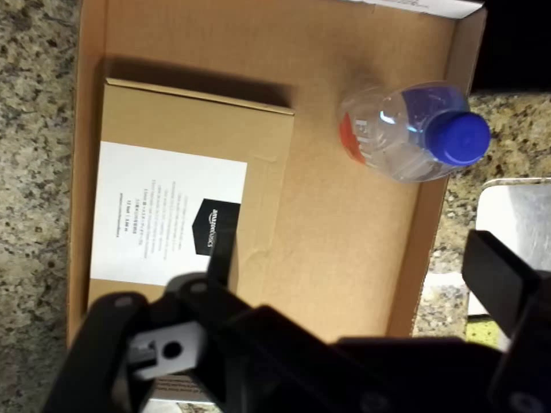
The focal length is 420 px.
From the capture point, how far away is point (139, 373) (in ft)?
0.36

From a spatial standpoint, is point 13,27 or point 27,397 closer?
point 13,27

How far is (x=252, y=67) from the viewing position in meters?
0.38

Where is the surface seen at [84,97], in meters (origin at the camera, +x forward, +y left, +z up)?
(0.348, 0.158, 0.090)

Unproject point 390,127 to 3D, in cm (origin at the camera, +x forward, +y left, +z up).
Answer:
(27.4, -7.5, 5.2)

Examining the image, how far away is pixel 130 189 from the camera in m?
0.37

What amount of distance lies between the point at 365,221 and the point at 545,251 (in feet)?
1.26

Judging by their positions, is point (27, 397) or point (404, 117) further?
point (27, 397)

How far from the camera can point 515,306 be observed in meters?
0.13

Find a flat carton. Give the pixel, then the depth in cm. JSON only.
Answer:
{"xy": [181, 200], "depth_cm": 38.0}

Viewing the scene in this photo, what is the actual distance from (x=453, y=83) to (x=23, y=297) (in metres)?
0.46

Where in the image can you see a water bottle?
[404,134]

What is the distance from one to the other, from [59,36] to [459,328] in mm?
496

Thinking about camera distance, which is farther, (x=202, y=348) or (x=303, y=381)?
(x=202, y=348)

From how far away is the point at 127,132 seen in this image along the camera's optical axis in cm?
36.1

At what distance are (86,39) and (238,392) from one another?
33.0cm

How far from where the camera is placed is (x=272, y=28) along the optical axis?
0.38 metres

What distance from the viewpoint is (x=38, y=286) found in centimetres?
41.6

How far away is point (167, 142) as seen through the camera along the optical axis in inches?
14.43

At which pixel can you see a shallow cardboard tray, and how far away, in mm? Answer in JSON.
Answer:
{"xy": [338, 269], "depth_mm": 437}
